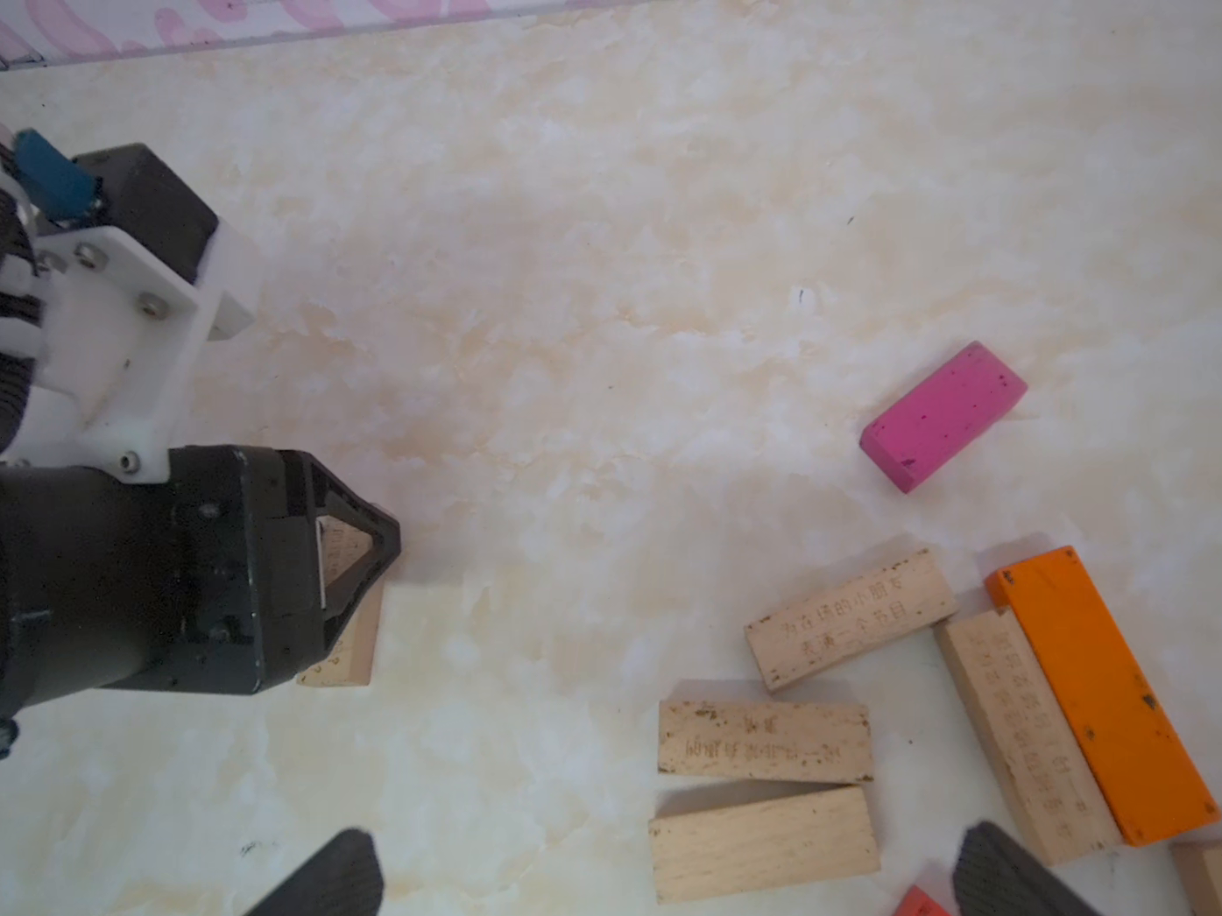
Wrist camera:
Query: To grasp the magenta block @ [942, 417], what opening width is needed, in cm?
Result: 3.0 cm.
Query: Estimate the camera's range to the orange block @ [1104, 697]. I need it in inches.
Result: 7.8 in.
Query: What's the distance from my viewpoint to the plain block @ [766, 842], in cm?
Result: 20.1 cm.
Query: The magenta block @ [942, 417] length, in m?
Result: 0.064 m.
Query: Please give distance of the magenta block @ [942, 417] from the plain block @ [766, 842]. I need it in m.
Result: 0.165 m.
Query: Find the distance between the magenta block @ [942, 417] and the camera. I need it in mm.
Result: 238 mm.
